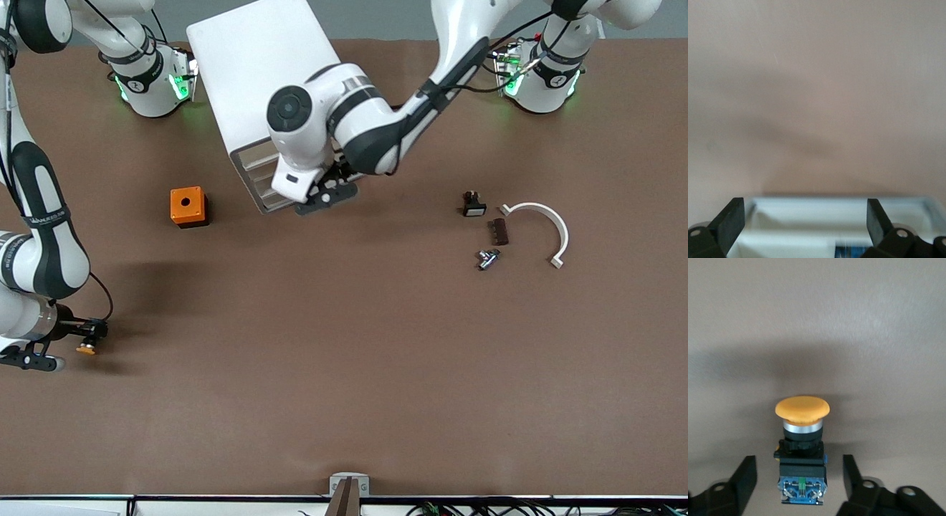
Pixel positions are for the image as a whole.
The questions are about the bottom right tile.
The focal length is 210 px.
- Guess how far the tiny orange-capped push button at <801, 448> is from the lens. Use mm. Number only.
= 146
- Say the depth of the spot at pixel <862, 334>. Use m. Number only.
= 0.155
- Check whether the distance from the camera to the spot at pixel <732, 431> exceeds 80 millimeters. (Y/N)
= Y
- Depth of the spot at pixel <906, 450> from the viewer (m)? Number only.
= 0.173
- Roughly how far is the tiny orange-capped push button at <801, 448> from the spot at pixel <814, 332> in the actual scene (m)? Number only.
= 0.085
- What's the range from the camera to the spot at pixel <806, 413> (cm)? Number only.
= 14.4
